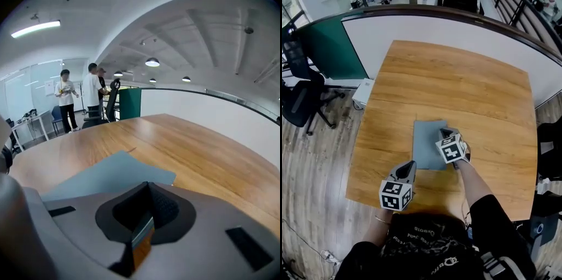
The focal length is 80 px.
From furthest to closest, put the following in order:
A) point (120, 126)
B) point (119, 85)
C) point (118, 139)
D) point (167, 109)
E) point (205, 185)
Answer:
point (119, 85) > point (167, 109) > point (120, 126) > point (118, 139) > point (205, 185)

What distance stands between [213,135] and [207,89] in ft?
20.758

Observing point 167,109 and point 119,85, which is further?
point 119,85

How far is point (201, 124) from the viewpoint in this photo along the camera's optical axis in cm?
51.0

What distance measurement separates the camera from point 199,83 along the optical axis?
13.572ft

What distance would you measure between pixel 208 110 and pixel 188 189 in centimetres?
56.6

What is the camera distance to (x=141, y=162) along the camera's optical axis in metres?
0.200

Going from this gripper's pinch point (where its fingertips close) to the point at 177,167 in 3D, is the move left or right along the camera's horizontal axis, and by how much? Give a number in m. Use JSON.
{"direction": "right", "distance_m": 0.088}

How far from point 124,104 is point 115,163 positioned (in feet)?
4.331

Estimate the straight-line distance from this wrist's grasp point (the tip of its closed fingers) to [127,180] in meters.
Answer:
0.054

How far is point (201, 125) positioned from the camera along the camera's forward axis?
510 mm

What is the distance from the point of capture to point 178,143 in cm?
28.5

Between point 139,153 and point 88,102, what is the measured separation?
6.420ft

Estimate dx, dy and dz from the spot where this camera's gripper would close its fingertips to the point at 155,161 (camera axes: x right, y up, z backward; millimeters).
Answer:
(37, 0, -99)

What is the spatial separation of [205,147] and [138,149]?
265 millimetres

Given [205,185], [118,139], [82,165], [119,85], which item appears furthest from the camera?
[119,85]

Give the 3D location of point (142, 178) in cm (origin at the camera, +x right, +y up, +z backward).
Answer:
(0.4, -7.5, -15.4)

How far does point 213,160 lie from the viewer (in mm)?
202

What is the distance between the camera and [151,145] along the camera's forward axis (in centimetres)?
26.7

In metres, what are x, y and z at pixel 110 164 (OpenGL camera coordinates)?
(-0.068, -0.054, -0.178)

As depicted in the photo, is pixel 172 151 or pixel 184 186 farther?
pixel 172 151

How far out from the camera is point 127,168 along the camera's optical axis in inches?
6.73

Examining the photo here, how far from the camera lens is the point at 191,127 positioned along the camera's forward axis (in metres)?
0.455

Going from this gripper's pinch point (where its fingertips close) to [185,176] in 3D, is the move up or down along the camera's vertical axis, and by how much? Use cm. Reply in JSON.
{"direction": "down", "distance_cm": 2.8}

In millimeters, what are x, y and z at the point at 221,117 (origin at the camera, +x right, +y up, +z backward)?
(525, 148, -381)

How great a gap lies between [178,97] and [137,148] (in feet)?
1.934

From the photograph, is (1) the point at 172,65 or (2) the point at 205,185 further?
(1) the point at 172,65
